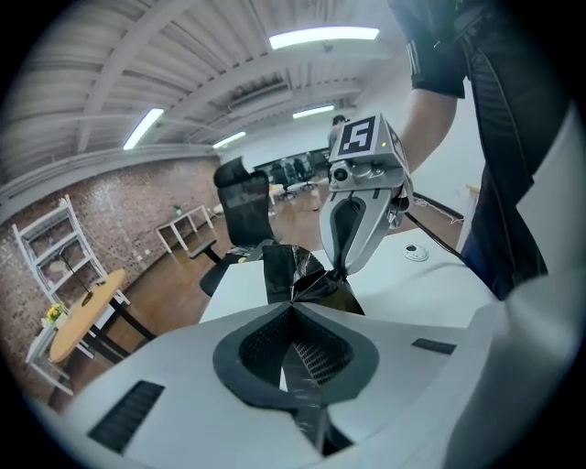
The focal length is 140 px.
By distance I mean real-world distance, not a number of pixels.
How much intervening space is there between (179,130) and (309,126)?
444.1 centimetres

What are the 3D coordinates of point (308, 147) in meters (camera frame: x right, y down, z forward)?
(0.711, -3.280, 4.957)

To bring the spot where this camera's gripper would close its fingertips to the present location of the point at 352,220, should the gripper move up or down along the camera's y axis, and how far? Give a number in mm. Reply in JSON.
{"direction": "up", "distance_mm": 68}

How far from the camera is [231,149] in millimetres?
5190

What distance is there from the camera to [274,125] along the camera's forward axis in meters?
4.652

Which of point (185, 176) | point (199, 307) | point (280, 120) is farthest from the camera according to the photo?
point (280, 120)

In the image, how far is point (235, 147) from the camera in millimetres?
5139

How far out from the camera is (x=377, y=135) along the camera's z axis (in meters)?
0.121

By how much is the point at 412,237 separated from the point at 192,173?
568.9cm

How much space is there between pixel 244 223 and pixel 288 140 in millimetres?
5252

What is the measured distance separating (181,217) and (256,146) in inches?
162.18

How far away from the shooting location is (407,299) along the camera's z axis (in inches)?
7.27

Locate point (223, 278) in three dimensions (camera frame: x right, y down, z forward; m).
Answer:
(-0.189, 0.138, 0.361)

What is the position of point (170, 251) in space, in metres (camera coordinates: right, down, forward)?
(-3.025, 0.527, 2.841)

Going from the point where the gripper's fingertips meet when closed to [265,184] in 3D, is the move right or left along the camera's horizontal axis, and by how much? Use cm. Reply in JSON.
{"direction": "left", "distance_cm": 17.0}

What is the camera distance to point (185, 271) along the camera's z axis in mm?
1947

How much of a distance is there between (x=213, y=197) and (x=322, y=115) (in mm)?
5342

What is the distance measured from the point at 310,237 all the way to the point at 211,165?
219.99 inches

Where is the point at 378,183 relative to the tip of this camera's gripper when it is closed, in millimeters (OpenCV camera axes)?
(94, -108, 29)

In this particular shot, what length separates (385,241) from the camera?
32.9 cm

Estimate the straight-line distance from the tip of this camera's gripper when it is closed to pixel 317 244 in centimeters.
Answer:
177.0

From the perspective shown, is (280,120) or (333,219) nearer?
(333,219)

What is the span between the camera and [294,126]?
4.622 metres

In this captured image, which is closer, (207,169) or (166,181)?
(166,181)

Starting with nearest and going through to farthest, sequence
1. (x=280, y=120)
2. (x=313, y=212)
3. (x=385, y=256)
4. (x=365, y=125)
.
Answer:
(x=365, y=125)
(x=385, y=256)
(x=313, y=212)
(x=280, y=120)

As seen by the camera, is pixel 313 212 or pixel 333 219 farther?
pixel 313 212

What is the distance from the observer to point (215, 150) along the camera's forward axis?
501.7cm
